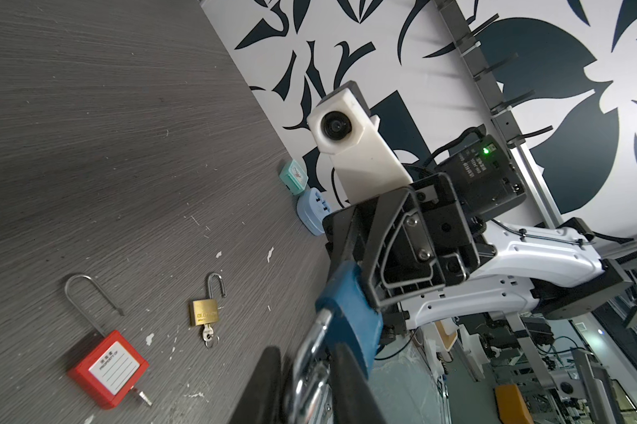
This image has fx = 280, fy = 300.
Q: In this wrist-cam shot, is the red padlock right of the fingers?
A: no
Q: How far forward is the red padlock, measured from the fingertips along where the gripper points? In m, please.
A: around 0.095 m
